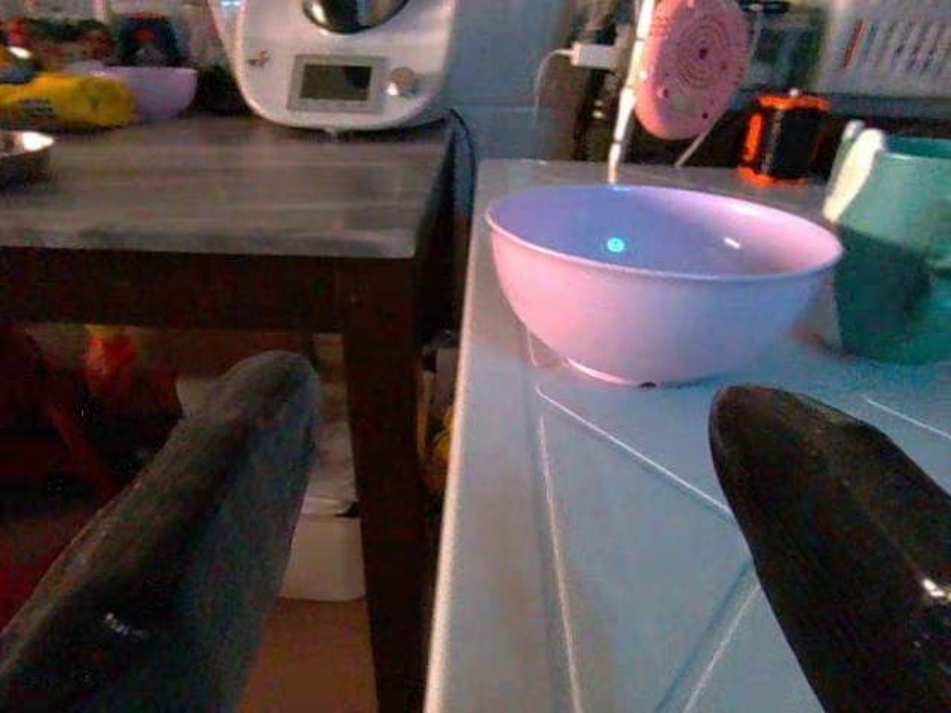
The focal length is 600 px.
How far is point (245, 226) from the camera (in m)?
0.44
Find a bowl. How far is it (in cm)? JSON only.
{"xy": [648, 282], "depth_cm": 19.9}
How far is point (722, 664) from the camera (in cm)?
14.4
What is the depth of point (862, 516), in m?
0.07
